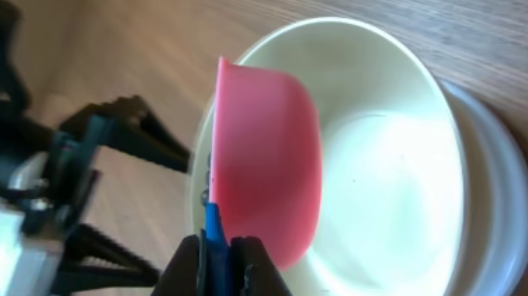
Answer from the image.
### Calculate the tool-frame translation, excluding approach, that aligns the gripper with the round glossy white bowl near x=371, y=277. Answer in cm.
Right: 8 cm, then down: 12 cm.

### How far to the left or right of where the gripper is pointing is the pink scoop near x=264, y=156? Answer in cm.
Right: 1 cm.

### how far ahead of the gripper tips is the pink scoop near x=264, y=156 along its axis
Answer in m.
0.04 m.

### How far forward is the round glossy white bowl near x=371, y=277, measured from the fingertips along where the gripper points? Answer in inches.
4 in.

